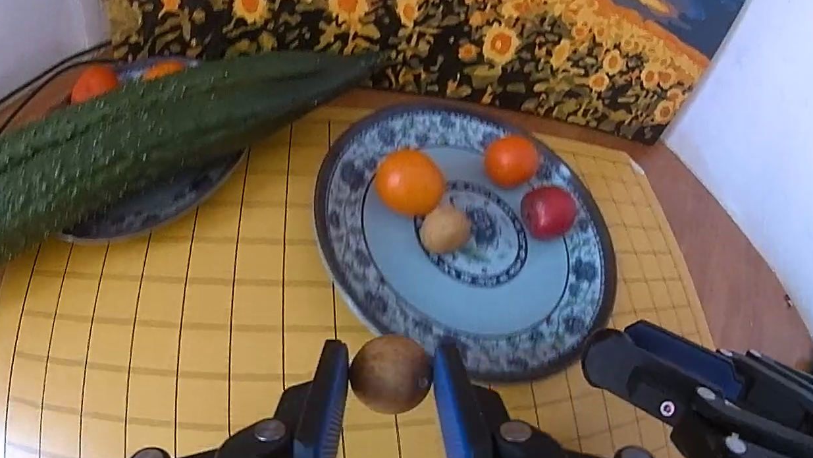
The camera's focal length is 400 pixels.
Q1. Versus the yellow grid board located at [171, 339], is the round brown fruit located at [390, 372] further right or further left in the image?
A1. Right.

Q2. Look at the round brown fruit located at [390, 372]. Is the blue-patterned plate located at [519, 300] closer to the camera than that, or farther?
A2. Farther.

Q3. Is the yellow grid board located at [171, 339] found to the left or right of the blue-patterned plate located at [519, 300] in this wrist-cam image?
A3. Left.

Q4. Based on the photo, is the round brown fruit located at [390, 372] too wide to grip with fingers that open to 4.3 cm?
A4. No.

